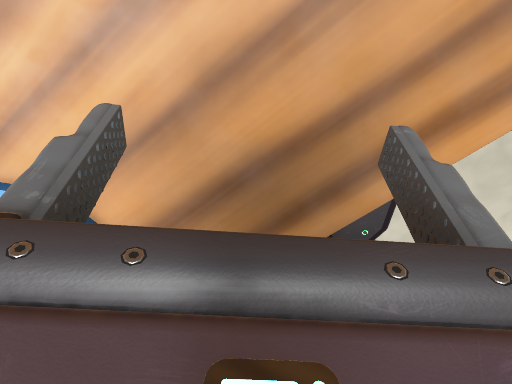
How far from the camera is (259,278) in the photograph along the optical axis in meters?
0.069

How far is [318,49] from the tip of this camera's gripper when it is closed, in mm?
75

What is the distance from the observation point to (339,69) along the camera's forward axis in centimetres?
21.1

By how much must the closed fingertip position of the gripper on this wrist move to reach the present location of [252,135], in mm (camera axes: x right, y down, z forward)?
(-2, -11, 72)

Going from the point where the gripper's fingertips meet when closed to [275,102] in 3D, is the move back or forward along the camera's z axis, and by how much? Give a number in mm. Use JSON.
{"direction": "forward", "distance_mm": 60}

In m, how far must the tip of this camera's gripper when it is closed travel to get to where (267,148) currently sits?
0.078

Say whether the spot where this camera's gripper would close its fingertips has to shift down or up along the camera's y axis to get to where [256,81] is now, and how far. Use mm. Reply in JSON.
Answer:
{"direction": "up", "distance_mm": 39}

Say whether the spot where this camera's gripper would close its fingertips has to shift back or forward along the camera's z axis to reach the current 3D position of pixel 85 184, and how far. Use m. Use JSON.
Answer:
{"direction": "back", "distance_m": 0.042}

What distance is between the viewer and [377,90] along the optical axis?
0.714 ft

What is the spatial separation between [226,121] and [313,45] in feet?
0.216

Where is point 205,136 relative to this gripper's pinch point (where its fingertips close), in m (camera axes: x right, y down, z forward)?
(-0.031, -0.010, 0.072)

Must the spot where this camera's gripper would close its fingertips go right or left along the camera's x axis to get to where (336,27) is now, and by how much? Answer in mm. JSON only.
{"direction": "right", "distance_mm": 42}

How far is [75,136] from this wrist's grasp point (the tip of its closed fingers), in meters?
0.070

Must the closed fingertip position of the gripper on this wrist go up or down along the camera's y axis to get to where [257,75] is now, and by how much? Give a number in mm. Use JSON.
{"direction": "up", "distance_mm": 41}

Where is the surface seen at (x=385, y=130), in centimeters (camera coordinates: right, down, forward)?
(8.0, -3.8, 23.3)

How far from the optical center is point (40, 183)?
106mm

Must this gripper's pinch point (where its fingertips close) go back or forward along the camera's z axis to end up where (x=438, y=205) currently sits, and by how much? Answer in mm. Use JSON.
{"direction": "back", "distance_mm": 45}

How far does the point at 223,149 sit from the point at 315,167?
2.41 inches

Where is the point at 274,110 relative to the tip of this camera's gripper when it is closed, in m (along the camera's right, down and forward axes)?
(0.011, -0.024, 0.063)

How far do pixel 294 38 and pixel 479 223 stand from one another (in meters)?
0.136
